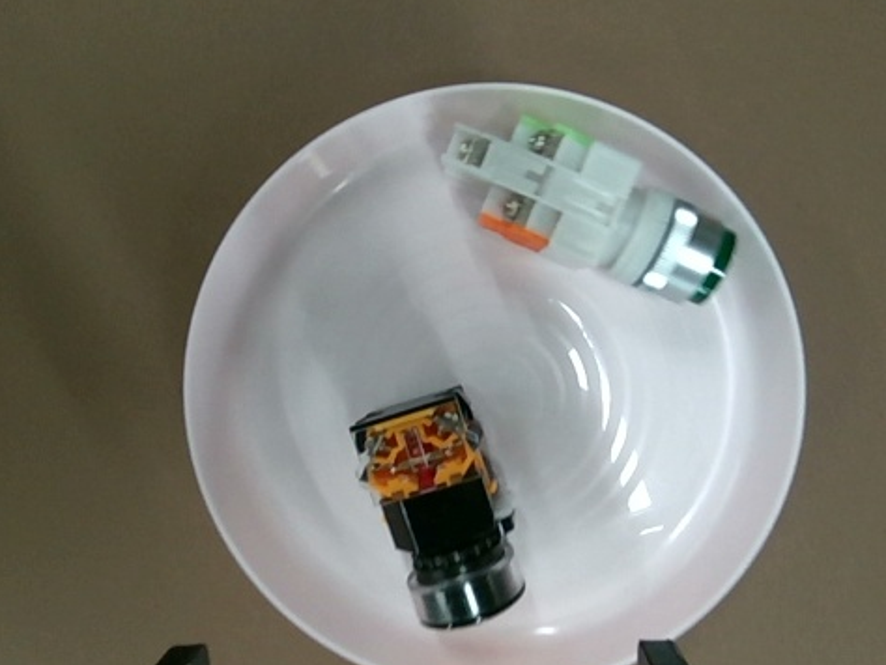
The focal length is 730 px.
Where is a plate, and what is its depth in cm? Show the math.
Position in the image: (640, 415)
Opposite edges: (185, 389), (802, 389)
Span in the image = 802 − 185 = 617 px
Actual span ≈ 18.4 cm
Distance = focal length × actual span / span in the image = 730 × 18.4 / 617 = 21.8 cm
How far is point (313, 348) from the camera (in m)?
0.229
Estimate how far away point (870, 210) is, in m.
0.221
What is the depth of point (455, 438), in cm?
21.1
